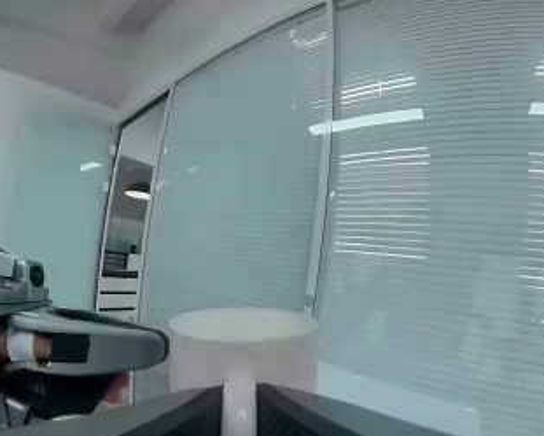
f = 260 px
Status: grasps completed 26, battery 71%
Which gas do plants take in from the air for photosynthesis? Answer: Carbon dioxide
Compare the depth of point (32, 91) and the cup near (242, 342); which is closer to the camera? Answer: Closer: the cup near (242, 342)
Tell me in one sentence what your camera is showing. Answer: A white mug sits at the gripper's jaws in a room with large glass panels, blinds behind the glass and an opening into another room, with part of some grey equipment at the left.
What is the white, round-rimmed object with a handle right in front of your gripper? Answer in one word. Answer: Mug
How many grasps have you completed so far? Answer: 26 grasps
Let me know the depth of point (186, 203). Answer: Depth: 1464 millimetres.
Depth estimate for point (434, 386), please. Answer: I'd say 587 millimetres.
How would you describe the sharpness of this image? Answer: The image is somewhat soft and lacks fine detail.
